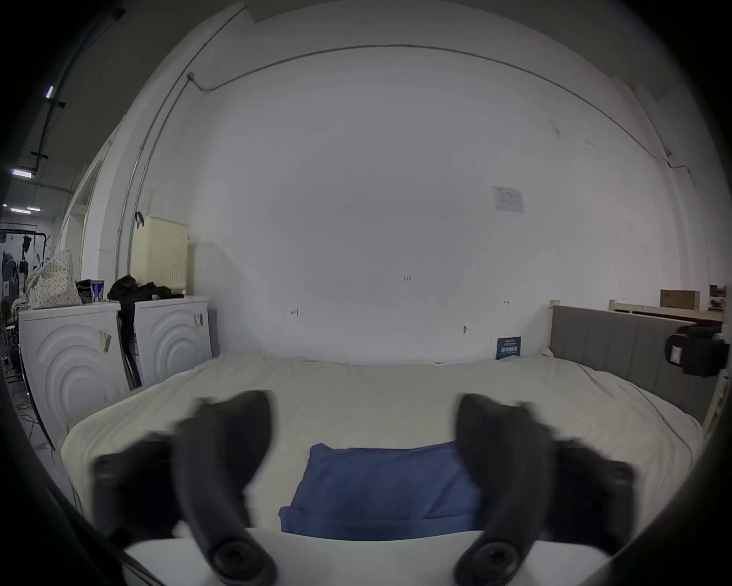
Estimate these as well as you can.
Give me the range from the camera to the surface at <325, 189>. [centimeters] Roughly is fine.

Maybe 85 cm.

